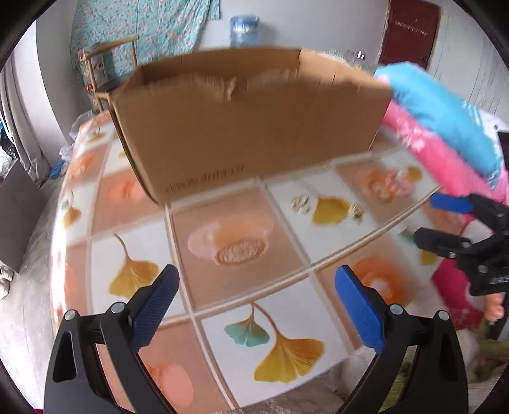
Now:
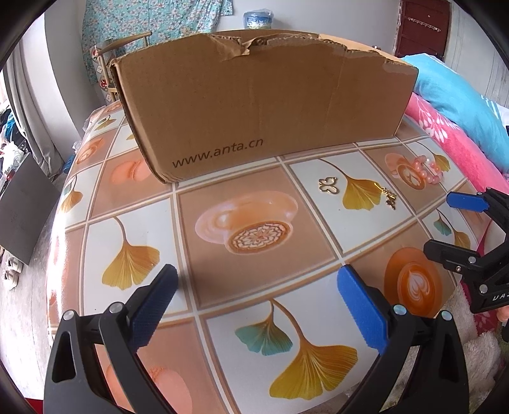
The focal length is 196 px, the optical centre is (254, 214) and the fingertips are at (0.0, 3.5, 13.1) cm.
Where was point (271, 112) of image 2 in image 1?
[250, 143]
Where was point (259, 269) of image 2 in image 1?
[241, 278]
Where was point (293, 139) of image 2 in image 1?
[270, 163]
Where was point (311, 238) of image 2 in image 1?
[284, 252]
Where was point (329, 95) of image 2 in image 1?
[303, 124]
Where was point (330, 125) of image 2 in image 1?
[304, 148]
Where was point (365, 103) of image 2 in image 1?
[337, 126]
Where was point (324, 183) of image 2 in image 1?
[297, 201]
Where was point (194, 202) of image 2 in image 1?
[185, 222]
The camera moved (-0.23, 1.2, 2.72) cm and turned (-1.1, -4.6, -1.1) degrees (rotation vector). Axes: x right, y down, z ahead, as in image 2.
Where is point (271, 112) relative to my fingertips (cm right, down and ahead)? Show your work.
In image 1: (250, 143)
Lens distortion: too large to triangulate
Estimated depth ≈ 13.2 cm
Right of the camera ≈ 1.3 cm
Down from the camera ≈ -7.7 cm
From the fingertips = (right, down, depth) - fingertips = (1.3, -7.7, 13.2) - (0.0, 3.5, 13.1) = (1.3, -11.2, 0.1) cm
Would the fingertips close on that exact spot? no
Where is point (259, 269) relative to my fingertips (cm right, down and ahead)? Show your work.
In image 1: (241, 278)
Lens distortion: small
Corrected for the turn = (241, 278) rotated by (1.1, 4.6, 1.1) degrees = (256, 274)
Disparity in y = 274 - 269 = 5 px, too small to triangulate
Estimated depth ≈ 11.5 cm
Right of the camera = (x - centre x) × depth / focal length = (259 - 254) × 11.5 / 196 = 0.3 cm
Down from the camera = (y - centre y) × depth / focal length = (269 - 214) × 11.5 / 196 = 3.2 cm
From the fingertips = (right, down, depth) - fingertips = (0.3, 3.2, 11.5) - (0.0, 3.5, 13.1) = (0.3, -0.3, -1.6) cm
Would the fingertips close on that exact spot? yes
